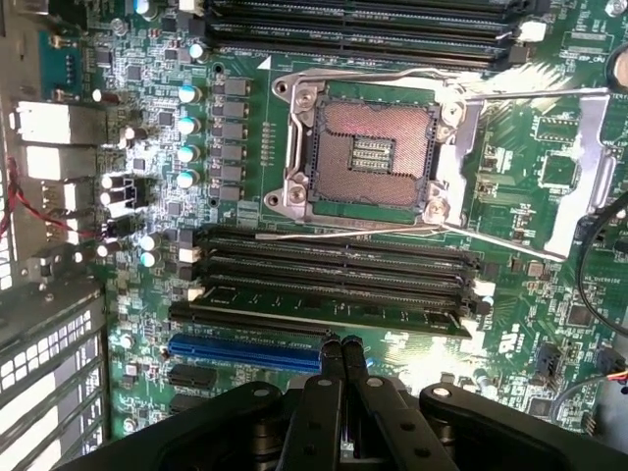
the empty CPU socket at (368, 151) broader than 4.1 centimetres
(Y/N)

Y

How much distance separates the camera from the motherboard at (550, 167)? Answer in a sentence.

The depth of the motherboard at (550, 167) is 18.5 centimetres.

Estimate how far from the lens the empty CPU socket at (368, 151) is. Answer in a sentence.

Measured from the camera, the empty CPU socket at (368, 151) is 19.0 centimetres away.

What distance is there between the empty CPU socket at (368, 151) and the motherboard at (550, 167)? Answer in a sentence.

distance from the empty CPU socket at (368, 151) to the motherboard at (550, 167) is roughly 8.8 centimetres

